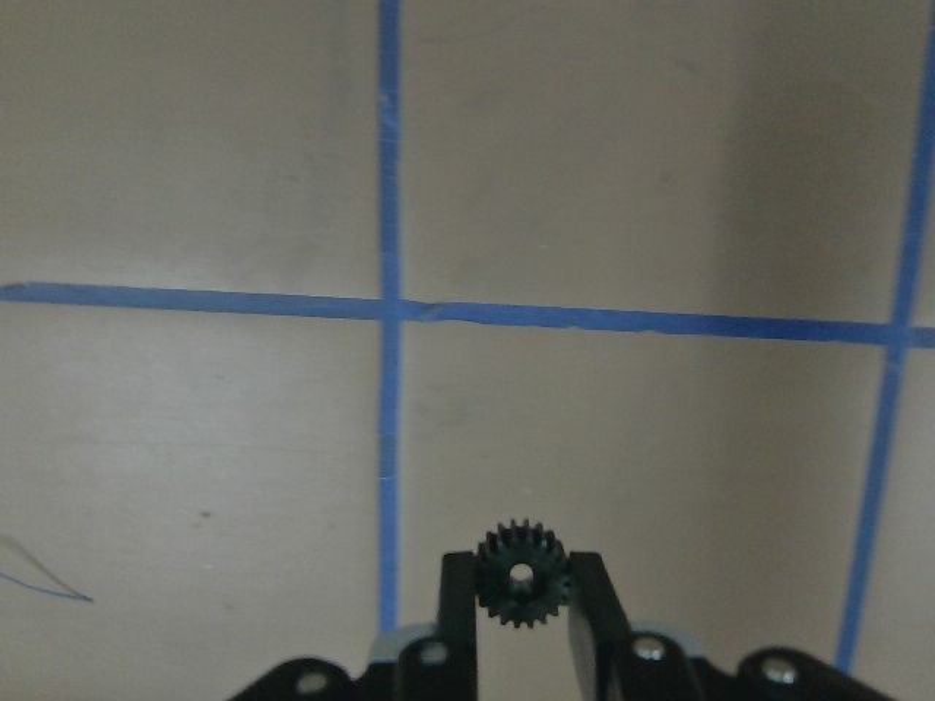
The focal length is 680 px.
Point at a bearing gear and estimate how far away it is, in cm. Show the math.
Location: (523, 580)
Endpoints: (523, 522), (523, 622)
Size in the image = 622 - 522 = 100 px
Physical size ≈ 2.2 cm
Depth = focal length · physical size / size in the image = 680 · 2.2 / 100 = 15.0 cm
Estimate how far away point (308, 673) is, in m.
0.10
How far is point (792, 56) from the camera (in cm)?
29.5
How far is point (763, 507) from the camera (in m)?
0.34
